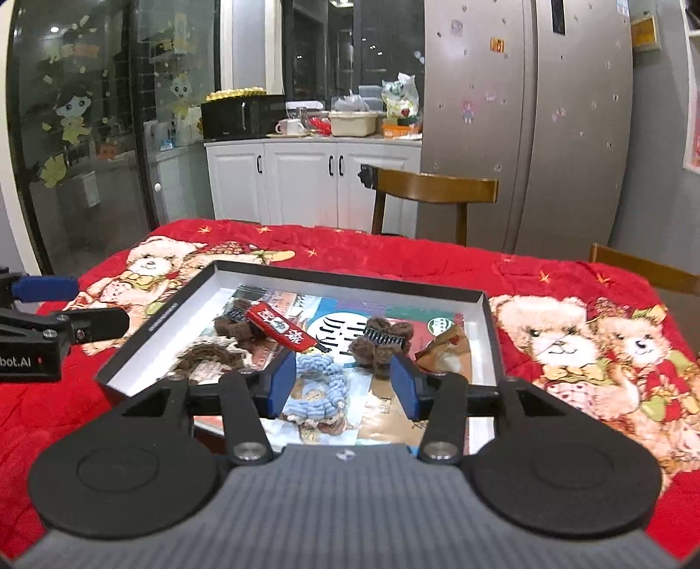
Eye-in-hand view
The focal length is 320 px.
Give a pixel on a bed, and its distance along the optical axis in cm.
No bed in view, so I can't say.
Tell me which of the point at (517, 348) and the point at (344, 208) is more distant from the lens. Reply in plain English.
The point at (344, 208), I'd say.
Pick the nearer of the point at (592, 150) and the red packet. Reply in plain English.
Pretty sure it's the red packet.
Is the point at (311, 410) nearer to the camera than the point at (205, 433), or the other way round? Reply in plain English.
The point at (205, 433) is closer.
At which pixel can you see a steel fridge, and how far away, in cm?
(525, 131), 104.4cm
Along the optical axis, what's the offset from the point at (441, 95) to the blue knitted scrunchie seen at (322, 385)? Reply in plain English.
Estimated -83.7cm.
